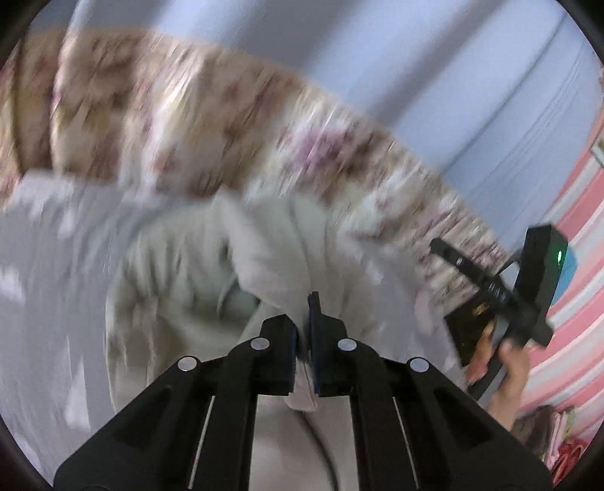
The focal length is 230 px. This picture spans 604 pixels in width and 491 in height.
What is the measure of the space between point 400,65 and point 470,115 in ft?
0.766

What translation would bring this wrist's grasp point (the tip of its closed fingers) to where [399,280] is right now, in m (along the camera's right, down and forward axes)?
(0.250, 0.062, 0.427)

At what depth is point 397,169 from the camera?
514 mm

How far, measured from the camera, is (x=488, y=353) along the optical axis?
186 mm

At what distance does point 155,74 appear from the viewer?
22.6 cm

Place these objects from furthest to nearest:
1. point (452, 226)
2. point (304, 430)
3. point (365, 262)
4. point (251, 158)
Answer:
point (452, 226) > point (365, 262) > point (251, 158) > point (304, 430)

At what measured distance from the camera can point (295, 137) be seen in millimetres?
419

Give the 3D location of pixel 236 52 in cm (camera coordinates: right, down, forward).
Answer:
(-8.5, -24.7, 21.9)

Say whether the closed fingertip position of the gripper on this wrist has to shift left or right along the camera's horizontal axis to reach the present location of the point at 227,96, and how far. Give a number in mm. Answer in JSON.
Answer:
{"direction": "left", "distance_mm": 107}

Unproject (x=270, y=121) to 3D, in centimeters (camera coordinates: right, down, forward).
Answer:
(-6.0, -23.2, 40.3)

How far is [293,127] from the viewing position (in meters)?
0.410

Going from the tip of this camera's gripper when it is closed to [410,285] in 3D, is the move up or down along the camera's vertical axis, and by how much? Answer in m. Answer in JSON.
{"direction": "down", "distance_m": 0.080}

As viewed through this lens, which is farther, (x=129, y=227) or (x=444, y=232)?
(x=444, y=232)

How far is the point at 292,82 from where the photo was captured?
0.340 metres

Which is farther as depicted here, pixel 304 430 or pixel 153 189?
pixel 153 189

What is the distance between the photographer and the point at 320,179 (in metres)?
0.462

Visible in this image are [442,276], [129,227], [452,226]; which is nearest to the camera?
[129,227]

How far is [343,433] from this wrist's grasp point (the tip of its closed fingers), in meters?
0.228

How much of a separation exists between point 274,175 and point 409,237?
466 millimetres

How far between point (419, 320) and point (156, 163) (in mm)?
638

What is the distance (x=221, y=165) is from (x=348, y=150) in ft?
0.800

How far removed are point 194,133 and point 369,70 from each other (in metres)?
0.300

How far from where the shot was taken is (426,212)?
64.4 cm

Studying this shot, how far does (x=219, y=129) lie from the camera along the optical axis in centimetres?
32.3

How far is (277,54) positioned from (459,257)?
36.6cm

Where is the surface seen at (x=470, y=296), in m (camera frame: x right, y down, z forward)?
(0.853, 0.272, 0.937)

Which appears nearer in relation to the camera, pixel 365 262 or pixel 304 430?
pixel 304 430
